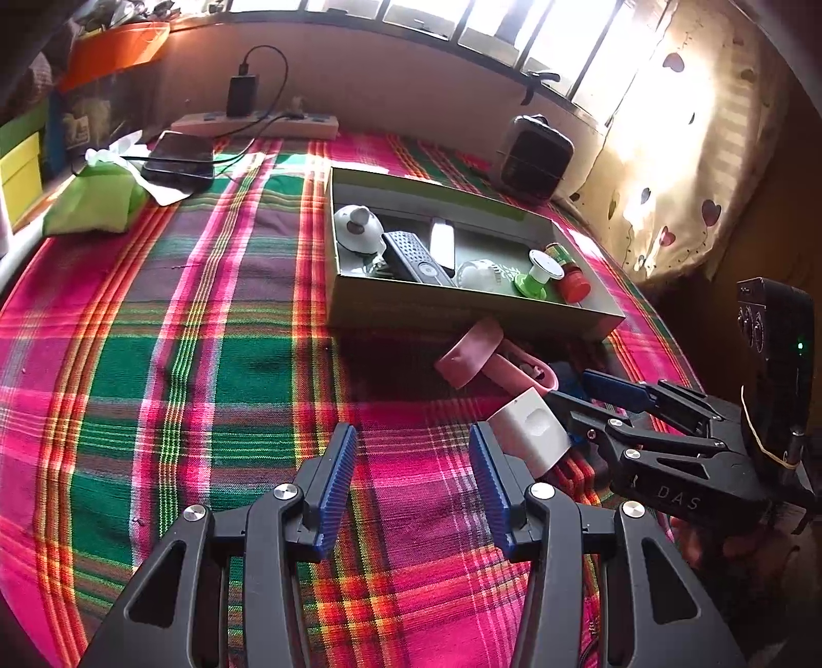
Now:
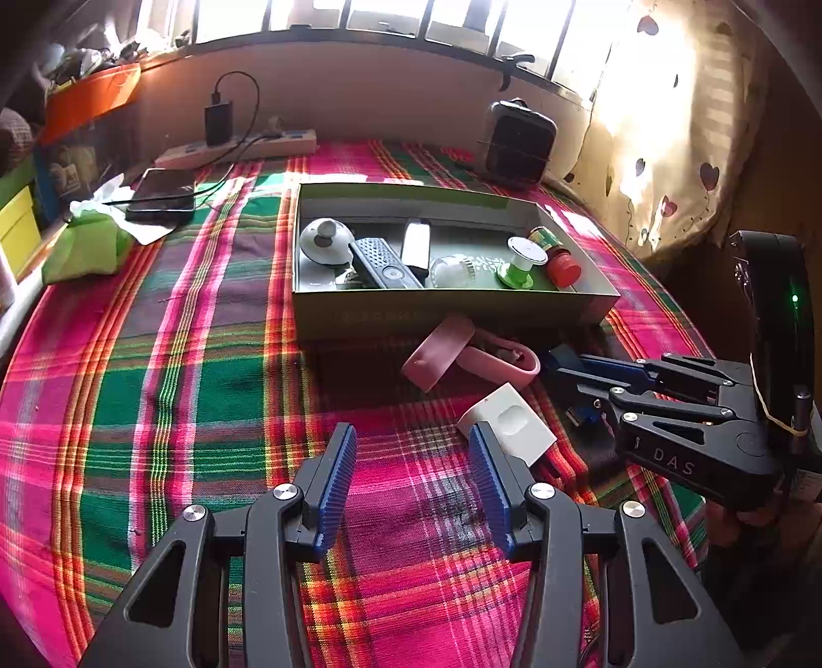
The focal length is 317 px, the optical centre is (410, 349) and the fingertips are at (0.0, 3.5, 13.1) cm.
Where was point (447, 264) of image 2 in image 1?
[477, 267]
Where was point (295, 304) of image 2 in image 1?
[327, 287]
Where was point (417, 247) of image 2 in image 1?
[442, 247]
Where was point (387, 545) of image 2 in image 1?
[420, 539]
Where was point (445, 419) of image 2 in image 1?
[472, 417]
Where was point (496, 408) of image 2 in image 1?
[524, 410]
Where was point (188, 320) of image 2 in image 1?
[206, 291]
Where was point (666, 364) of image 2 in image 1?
[663, 389]
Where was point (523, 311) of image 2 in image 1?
[536, 320]
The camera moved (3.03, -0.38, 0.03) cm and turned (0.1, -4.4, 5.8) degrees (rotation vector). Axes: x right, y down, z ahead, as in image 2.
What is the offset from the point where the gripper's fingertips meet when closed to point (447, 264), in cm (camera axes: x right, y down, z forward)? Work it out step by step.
Same point in image 1: (477, 267)
Lens distortion: small
Corrected for the turn = (477, 267) rotated by (-0.1, 4.4, -5.8) degrees = (494, 258)
Parallax in x = 494 - 447 = 47 px
Pixels from centre = 494 - 410 = 84 px
Depth = (focal length · move right - pixels from centre · move ahead) / parallax = (317 · 3.03 - 84 · 0.03) / 47 = (960.51 - 2.52) / 47 = 957.99 / 47 = 20.4 cm
Right of the camera = (x - centre x) · depth / focal length = (447 - 410) · 20.4 / 317 = 2.4 cm
Down from the camera = (y - centre y) · depth / focal length = (264 - 349) · 20.4 / 317 = -5.5 cm
From the fingertips = (right, down, depth) - fingertips = (2.4, -5.5, 20.4) - (0.0, 3.5, 13.1) = (2.4, -9.0, 7.3) cm
Would closing now pinch that exact spot? no
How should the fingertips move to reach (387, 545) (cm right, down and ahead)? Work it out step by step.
Same point in image 1: (420, 539)
Lens distortion: too large to triangulate
Estimated depth ≈ 11.3 cm
Right of the camera ≈ -0.9 cm
Down from the camera ≈ 8.2 cm
From the fingertips = (right, down, depth) - fingertips = (-0.9, 8.2, 11.3) - (0.0, 3.5, 13.1) = (-0.9, 4.7, -1.8) cm
Would closing now pinch that exact spot? no
